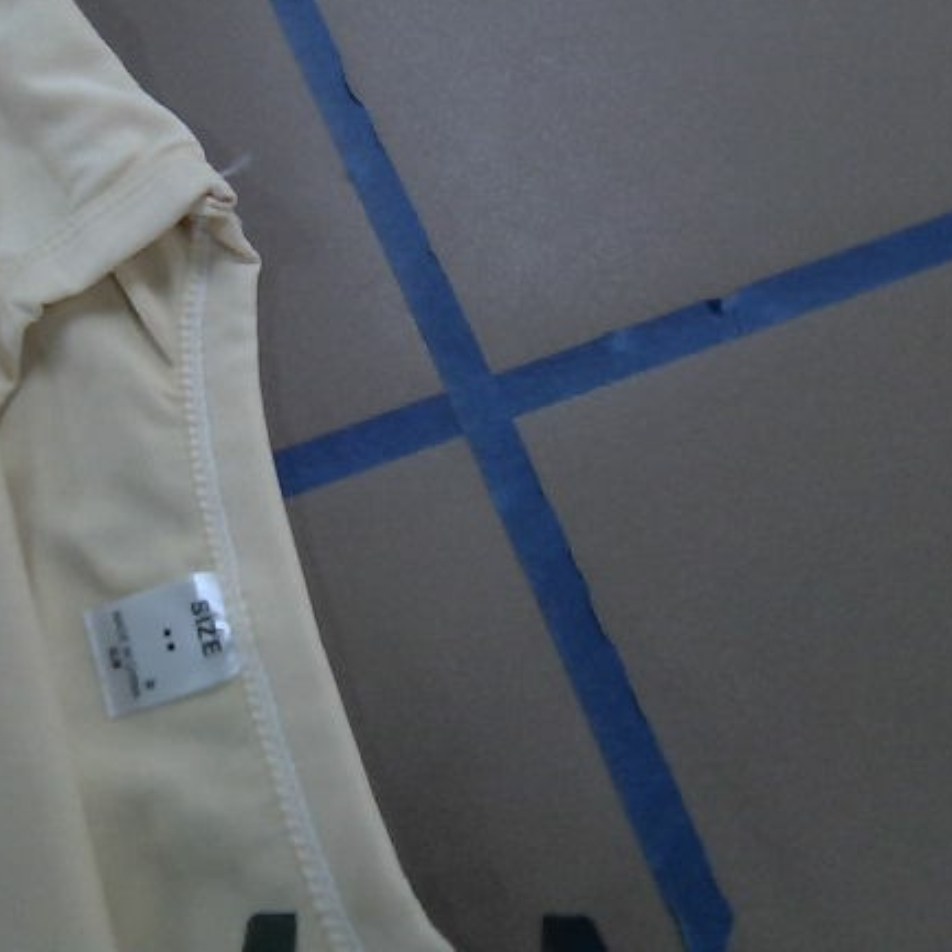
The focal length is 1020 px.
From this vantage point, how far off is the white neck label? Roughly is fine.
18 centimeters

